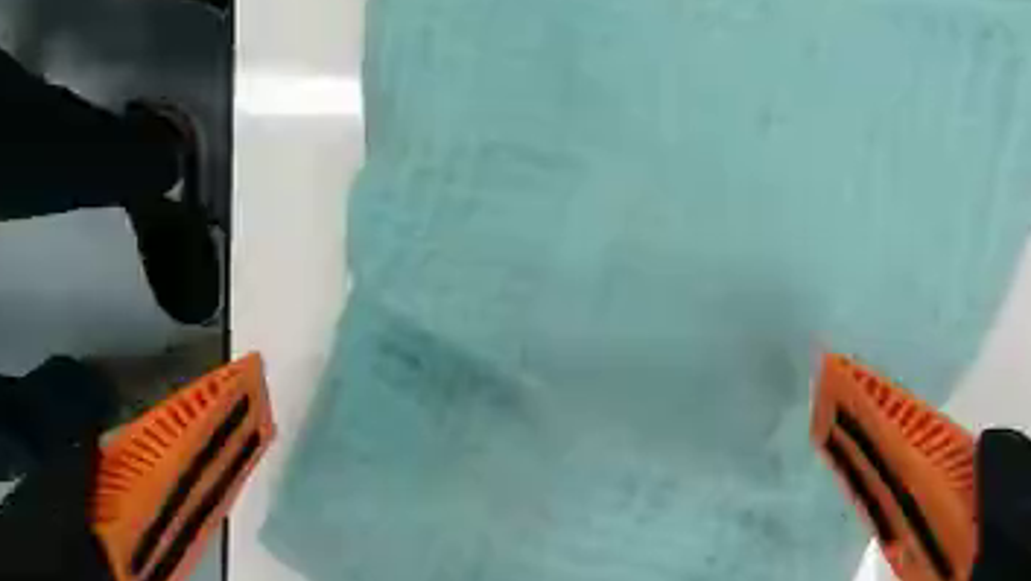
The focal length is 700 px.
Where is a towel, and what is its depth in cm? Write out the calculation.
Pixel: (711, 124)
Edges: (367, 115), (937, 399)
Span in the image = sqrt((937 - 367)^2 + (399 - 115)^2) = 637 px
Actual span ≈ 17.3 cm
Depth = focal length * actual span / span in the image = 700 * 17.3 / 637 = 19.0 cm
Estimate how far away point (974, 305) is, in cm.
19.1
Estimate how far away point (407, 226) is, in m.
0.185
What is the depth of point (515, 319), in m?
0.184
